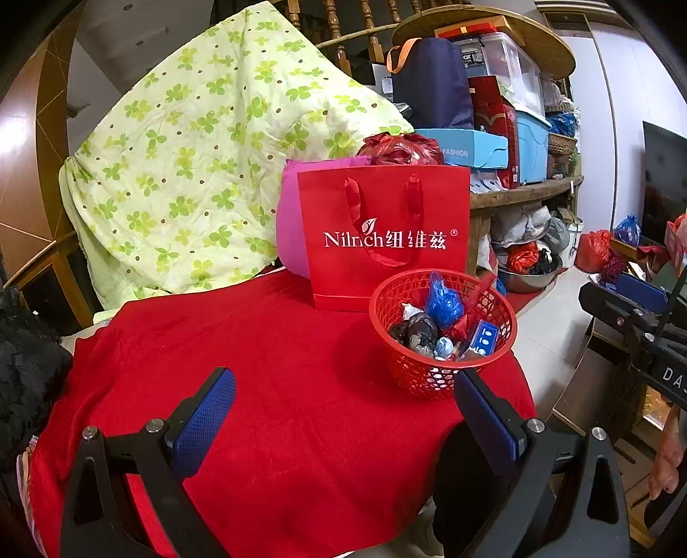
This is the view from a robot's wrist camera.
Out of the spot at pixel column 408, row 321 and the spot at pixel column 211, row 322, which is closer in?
the spot at pixel column 408, row 321

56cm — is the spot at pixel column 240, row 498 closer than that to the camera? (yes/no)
yes

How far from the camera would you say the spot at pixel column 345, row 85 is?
around 75.4cm

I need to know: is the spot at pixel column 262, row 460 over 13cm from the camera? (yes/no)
yes

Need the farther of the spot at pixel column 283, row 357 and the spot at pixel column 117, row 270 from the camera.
the spot at pixel column 117, row 270

